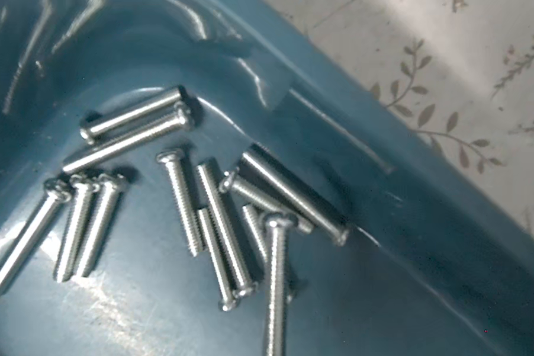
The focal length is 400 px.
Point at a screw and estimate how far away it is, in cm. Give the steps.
Location: (173, 157)
Opposite edges: (167, 150), (203, 250)
Size in the image = sqrt((203 - 167)**2 + (250 - 150)**2) = 106 px
Physical size ~ 3.3 cm
Depth = focal length * physical size / size in the image = 400 * 3.3 / 106 = 12.5 cm
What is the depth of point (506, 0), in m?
0.138
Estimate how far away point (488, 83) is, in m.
0.140
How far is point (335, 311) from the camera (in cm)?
14.0
